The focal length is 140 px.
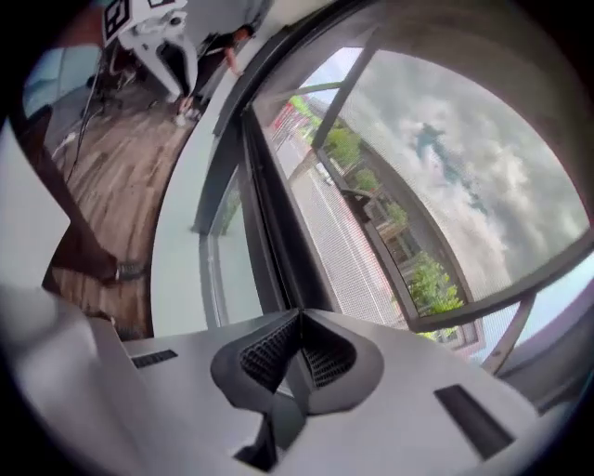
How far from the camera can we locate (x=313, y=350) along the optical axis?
0.087 meters

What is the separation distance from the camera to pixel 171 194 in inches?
35.32

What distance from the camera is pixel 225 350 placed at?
0.053m

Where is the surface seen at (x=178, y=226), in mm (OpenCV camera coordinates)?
(-930, -104, 882)

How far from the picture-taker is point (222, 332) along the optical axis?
0.065 meters

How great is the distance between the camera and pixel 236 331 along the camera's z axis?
0.227 ft

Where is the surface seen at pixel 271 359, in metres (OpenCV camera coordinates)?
(-0.019, 0.079, 0.076)

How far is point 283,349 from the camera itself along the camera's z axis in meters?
0.085

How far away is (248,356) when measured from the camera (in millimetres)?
60

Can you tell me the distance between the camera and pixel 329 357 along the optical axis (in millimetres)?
73

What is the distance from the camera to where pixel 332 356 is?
0.070 metres

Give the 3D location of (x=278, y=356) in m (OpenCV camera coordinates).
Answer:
(-0.014, 0.081, 0.081)

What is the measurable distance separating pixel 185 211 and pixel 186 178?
359 millimetres
